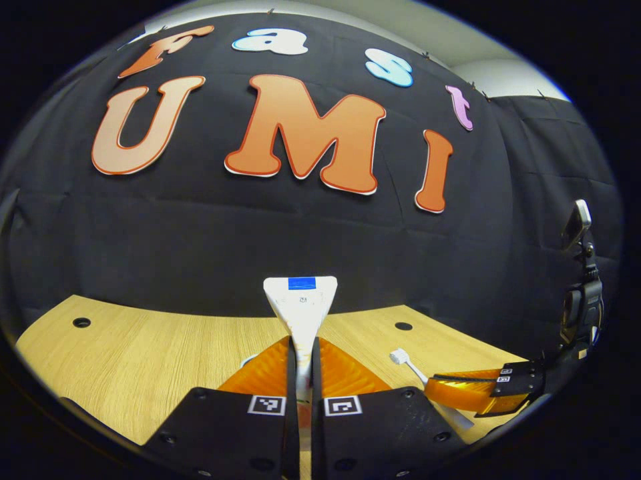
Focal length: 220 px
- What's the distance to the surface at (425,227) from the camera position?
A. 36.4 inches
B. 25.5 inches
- B
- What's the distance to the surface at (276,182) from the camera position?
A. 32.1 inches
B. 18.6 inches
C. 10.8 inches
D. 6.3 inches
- B
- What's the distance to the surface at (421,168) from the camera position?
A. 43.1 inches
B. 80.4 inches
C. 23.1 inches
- C
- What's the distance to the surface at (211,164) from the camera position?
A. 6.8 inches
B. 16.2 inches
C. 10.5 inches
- B
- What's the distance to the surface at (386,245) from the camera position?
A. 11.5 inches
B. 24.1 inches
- B
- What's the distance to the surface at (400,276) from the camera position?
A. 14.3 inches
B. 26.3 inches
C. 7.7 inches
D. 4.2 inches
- B
